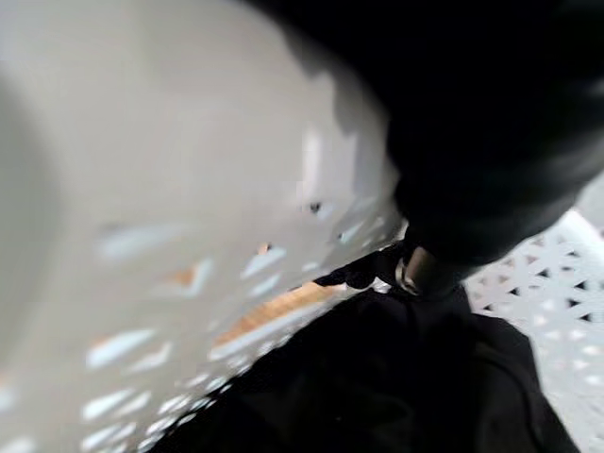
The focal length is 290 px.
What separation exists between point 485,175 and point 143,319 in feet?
0.28

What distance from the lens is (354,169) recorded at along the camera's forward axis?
69mm

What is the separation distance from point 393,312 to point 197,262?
0.13 meters

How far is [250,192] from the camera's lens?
64 millimetres

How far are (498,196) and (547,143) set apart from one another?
1.4 cm

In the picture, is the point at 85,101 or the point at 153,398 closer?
the point at 85,101

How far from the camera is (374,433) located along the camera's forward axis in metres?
0.12

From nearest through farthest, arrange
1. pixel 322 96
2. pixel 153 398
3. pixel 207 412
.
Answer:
1. pixel 322 96
2. pixel 153 398
3. pixel 207 412

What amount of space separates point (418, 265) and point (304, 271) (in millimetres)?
42

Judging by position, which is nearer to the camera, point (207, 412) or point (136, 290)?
point (136, 290)

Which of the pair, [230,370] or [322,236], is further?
[230,370]

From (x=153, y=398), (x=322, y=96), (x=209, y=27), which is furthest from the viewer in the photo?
(x=153, y=398)

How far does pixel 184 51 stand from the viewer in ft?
0.14

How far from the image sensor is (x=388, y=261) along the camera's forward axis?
0.395 ft

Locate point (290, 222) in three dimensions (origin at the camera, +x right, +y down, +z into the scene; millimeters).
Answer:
(-4, -5, 69)

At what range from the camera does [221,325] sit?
85 millimetres

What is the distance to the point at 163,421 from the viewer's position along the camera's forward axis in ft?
0.35

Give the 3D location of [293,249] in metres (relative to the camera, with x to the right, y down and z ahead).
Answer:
(-0.004, 0.002, 0.075)

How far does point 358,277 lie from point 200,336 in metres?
0.07

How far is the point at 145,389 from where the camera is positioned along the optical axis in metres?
0.09

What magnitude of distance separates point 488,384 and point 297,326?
0.09m

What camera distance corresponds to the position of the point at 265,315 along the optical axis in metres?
0.10

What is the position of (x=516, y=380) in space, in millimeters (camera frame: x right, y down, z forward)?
(89, 59, 125)
